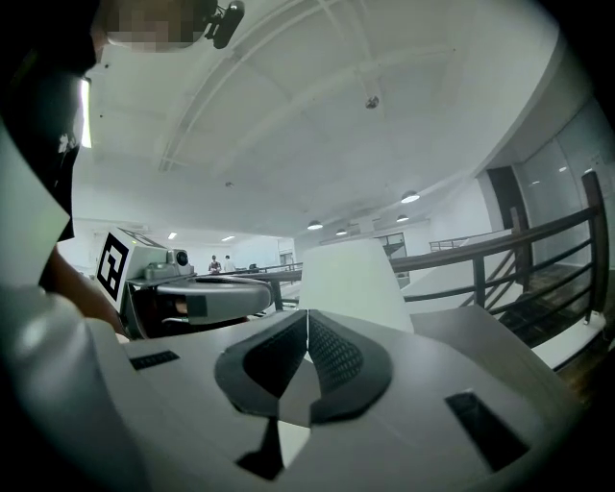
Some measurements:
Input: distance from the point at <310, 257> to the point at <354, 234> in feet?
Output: The actual distance between the point at <310, 257> and the point at <354, 234> is close to 21.9ft.
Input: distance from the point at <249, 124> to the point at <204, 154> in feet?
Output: The actual distance between the point at <249, 124> and the point at <204, 154> is close to 3.9ft.
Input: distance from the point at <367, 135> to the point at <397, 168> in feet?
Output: The actual distance between the point at <367, 135> and the point at <397, 168> is close to 5.6ft.
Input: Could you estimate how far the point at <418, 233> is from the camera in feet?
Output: The point at <418, 233> is at a depth of 18.7ft.
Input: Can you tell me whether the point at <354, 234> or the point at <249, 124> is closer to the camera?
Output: In the comparison between the point at <354, 234> and the point at <249, 124>, the closer to the camera is the point at <249, 124>.
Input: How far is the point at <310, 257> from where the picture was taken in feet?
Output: From the look of it, the point at <310, 257> is 0.8ft from the camera.
